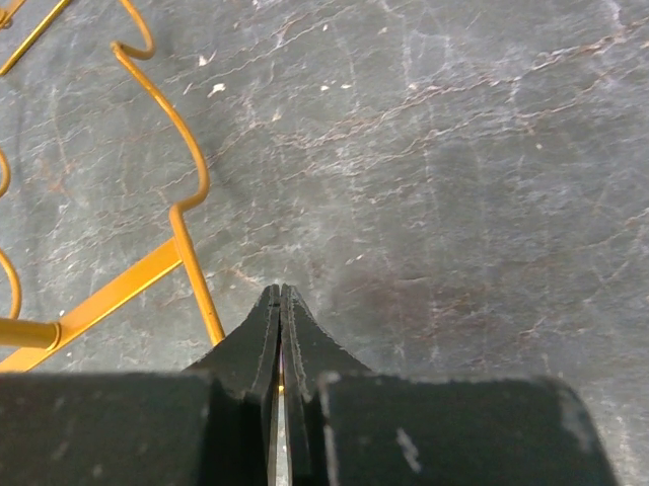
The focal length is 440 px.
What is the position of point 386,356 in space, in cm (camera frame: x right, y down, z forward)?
(2.2, 4.1, 15.9)

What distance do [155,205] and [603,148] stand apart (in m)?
0.196

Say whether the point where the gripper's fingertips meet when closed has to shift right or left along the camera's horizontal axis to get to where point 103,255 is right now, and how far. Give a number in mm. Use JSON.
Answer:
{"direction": "left", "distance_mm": 109}

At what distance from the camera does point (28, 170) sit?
11.42 inches

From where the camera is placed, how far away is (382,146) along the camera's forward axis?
0.180 m

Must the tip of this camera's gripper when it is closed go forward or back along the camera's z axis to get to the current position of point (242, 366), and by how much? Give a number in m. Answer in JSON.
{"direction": "back", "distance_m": 0.070}

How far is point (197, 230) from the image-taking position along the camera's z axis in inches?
8.29

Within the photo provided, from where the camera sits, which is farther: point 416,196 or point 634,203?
point 416,196

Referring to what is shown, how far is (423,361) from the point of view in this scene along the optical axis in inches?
6.03

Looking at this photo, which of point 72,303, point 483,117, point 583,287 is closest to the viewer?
point 583,287

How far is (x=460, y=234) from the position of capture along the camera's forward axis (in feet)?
0.521

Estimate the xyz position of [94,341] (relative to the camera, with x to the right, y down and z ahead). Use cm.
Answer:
(-12.2, 5.2, 22.1)

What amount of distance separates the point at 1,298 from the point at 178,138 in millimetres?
166

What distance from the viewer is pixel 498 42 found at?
171mm

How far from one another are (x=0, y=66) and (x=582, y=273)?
444mm

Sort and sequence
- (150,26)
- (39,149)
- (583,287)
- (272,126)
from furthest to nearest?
(39,149) → (150,26) → (272,126) → (583,287)

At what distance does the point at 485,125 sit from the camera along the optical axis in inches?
6.50

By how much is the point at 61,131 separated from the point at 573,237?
30.3 cm

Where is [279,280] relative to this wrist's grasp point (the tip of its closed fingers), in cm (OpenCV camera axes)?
(-0.4, -0.2, 3.6)

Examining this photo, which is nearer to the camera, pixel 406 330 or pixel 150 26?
pixel 406 330

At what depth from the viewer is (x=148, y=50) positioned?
0.862ft

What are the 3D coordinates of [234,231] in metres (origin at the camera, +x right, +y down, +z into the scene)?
(-0.042, -0.005, 0.201)

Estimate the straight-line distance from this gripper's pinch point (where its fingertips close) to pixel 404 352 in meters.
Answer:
0.048

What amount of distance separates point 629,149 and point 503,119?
1.53 inches

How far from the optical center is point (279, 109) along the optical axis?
208mm

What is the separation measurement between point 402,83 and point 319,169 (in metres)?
0.048

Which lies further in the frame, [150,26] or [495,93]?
[150,26]
